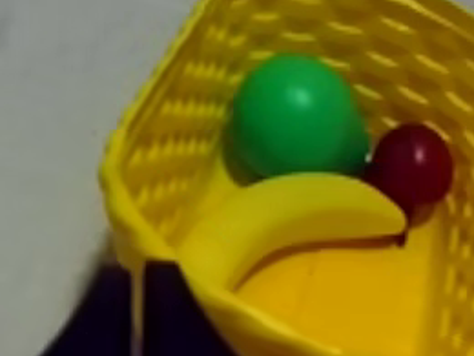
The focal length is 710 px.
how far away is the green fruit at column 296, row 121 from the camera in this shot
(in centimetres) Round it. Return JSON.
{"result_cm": 34}
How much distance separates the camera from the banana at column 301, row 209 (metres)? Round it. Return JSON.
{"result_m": 0.32}
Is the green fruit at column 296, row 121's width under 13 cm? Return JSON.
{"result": true}
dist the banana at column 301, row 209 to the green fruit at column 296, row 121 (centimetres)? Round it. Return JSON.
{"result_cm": 4}
